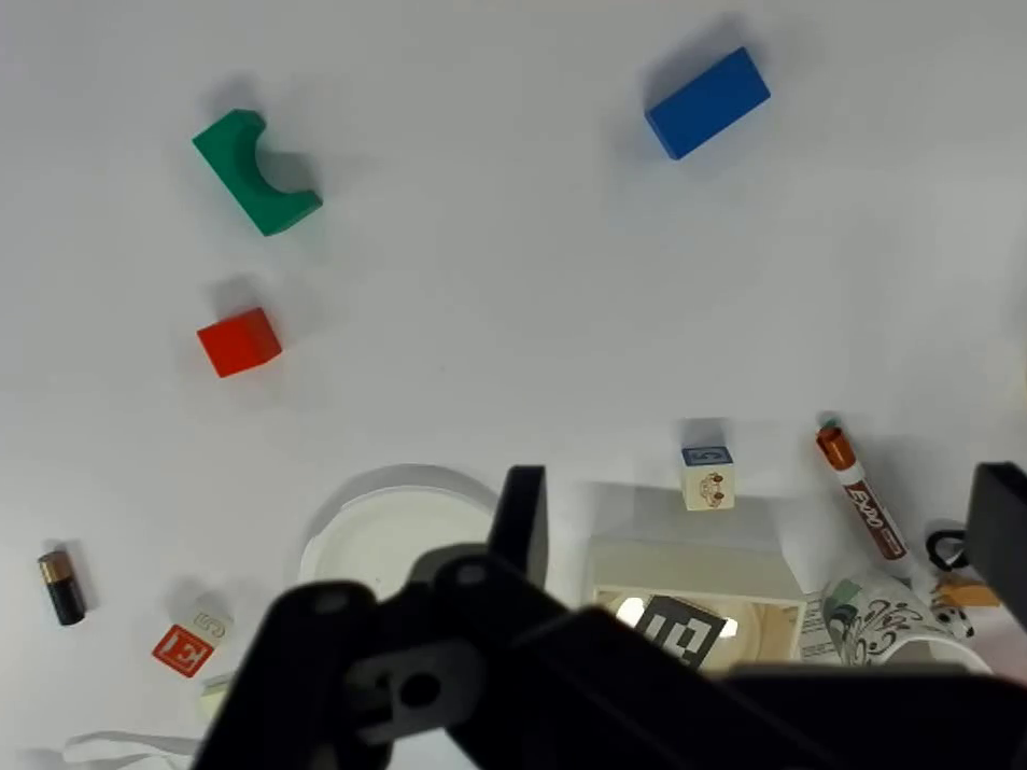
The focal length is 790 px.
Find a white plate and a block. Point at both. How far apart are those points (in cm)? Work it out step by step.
White plate: pixel (409, 518), depth ≈ 51.3 cm
Block: pixel (725, 93), depth ≈ 42.8 cm
Offset in the image plane ≈ 31.2 cm
Depth offset = 51.3 − 42.8 = 8.5 cm
Distance = √(offset in the image plane² + depth offset²) = √(31.2² + 8.5²) = 32.3 cm
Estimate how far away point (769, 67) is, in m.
0.449
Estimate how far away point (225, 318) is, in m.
0.477
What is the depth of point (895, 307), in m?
0.491
